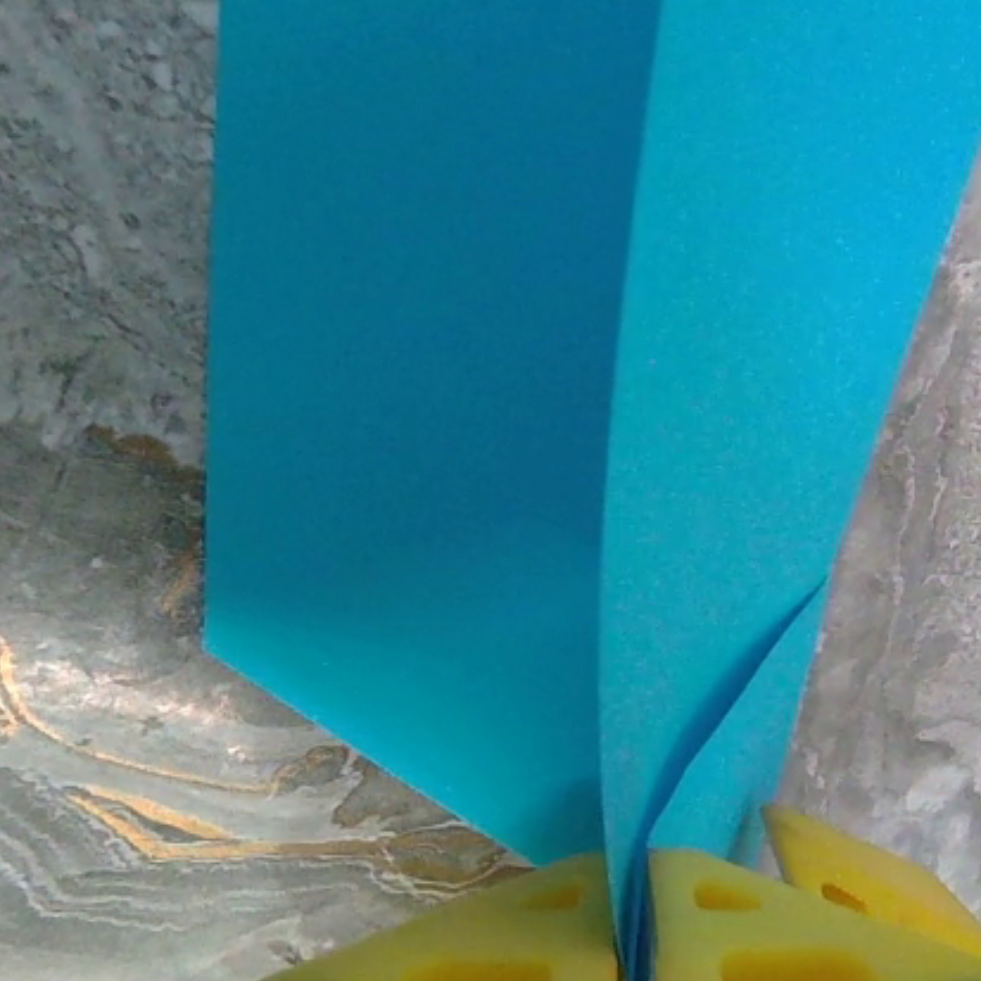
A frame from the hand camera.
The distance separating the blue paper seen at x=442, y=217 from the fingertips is 68 mm.
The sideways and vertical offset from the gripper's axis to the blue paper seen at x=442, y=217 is 18 mm left and 62 mm up.
